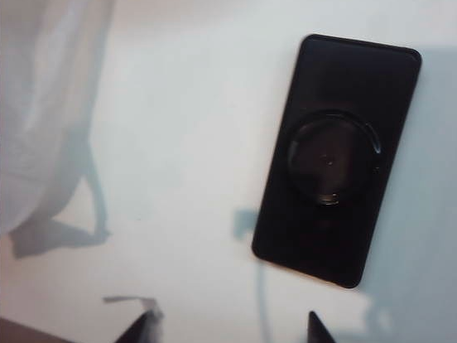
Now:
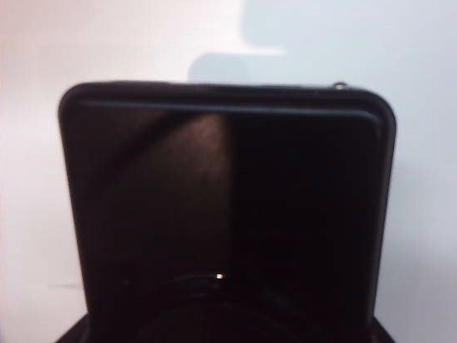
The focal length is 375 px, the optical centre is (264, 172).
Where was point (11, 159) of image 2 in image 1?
[125, 73]
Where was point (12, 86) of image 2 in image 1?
[133, 29]
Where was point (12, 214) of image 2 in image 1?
[119, 108]
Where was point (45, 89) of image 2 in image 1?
[154, 30]
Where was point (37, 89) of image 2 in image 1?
[149, 30]
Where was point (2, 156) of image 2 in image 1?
[120, 71]
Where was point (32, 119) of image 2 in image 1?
[143, 48]
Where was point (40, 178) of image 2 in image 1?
[142, 84]
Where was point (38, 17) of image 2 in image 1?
out of view
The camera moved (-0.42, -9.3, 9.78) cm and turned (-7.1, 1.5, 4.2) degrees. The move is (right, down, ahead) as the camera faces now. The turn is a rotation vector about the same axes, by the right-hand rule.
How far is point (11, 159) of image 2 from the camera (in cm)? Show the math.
In image 1: (125, 73)
Lens distortion: small
Without the rotation = (125, 73) rotated by (7.1, -1.5, -4.2) degrees = (99, 32)
Parallax in y = 32 - 159 = -127 px
Pixels from centre = 32 - 172 = -140 px
Depth = (focal length * move down - pixels from centre * move ahead) / parallax = (375 * (-9.3) - (-140) * 9.78) / (-127) = (-3487.5 - (-1369.2)) / (-127) = -2118.3 / (-127) = 16.7 cm
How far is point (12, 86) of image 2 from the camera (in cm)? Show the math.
In image 1: (133, 29)
Lens distortion: small
Without the rotation = (133, 29) rotated by (7.1, -1.5, -4.2) degrees = (101, -18)
Parallax in y = -18 - 86 = -104 px
Pixels from centre = -18 - 172 = -190 px
Depth = (focal length * move down - pixels from centre * move ahead) / parallax = (375 * (-9.3) - (-190) * 9.78) / (-104) = (-3487.5 - (-1858.2)) / (-104) = -1629.3 / (-104) = 15.7 cm
